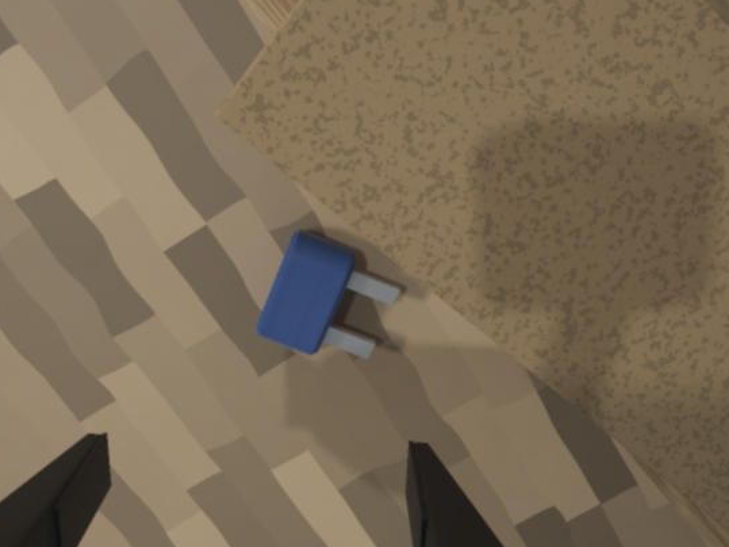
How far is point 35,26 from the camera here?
0.758 feet

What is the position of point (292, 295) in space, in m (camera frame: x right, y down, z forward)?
(-0.024, 0.008, 0.238)

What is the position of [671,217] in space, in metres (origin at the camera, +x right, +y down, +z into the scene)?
(0.064, -0.012, 0.150)

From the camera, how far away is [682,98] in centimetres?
14.3

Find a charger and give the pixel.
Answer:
[318,297]

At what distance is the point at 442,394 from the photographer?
0.889ft

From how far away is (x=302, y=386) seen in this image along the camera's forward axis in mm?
269

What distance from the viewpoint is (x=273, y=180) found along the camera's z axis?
24.7cm

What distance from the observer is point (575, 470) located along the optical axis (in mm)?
281

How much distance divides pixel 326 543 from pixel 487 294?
0.177 meters

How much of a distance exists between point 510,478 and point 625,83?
184mm

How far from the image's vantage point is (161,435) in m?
0.274

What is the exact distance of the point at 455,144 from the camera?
0.145 meters

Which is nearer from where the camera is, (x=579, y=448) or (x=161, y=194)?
(x=161, y=194)

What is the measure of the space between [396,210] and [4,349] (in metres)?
0.188

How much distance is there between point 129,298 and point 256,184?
0.211 feet
